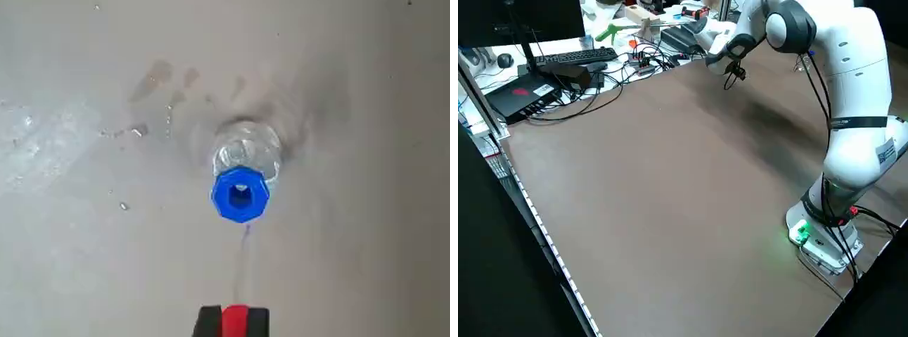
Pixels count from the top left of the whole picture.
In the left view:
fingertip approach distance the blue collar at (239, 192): 5.6 in.
